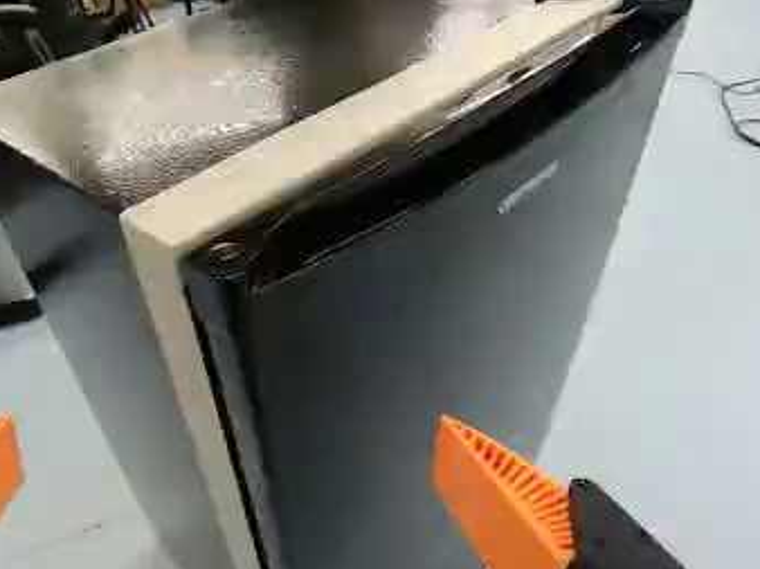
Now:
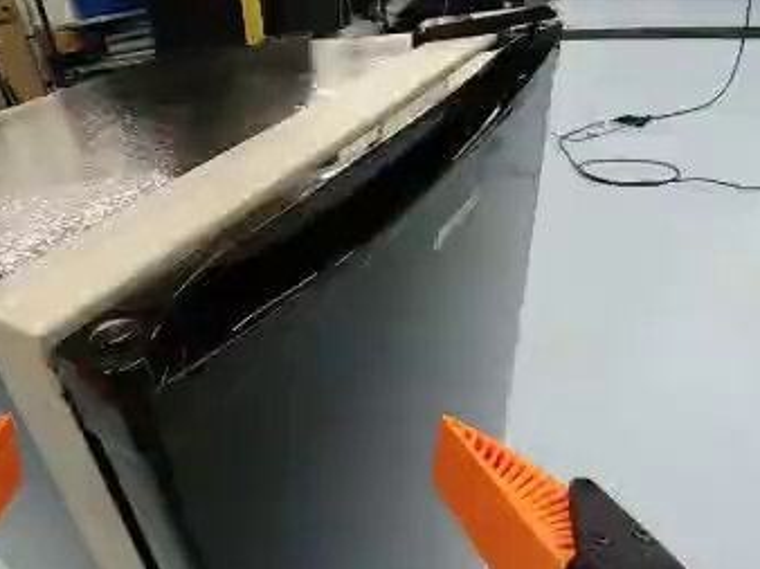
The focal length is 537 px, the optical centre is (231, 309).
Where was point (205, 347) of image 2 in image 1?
[290, 268]
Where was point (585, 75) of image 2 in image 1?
out of view
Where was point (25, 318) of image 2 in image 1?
[163, 232]
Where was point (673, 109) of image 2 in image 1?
out of view
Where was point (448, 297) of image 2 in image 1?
[512, 254]
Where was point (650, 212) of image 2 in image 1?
out of view
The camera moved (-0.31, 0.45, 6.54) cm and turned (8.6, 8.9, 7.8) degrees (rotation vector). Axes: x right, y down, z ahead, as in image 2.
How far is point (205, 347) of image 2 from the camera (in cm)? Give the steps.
In image 1: (290, 268)
Lens distortion: small
Corrected for the turn = (290, 268) rotated by (-8.6, -8.9, -7.8) degrees = (206, 347)
Disparity in x = 206 - 205 = 1 px, too small to triangulate
Estimated depth ~ 16.7 cm
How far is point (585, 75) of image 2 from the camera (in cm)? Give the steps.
In image 1: out of view, so can't triangulate
Estimated depth ~ 299.5 cm
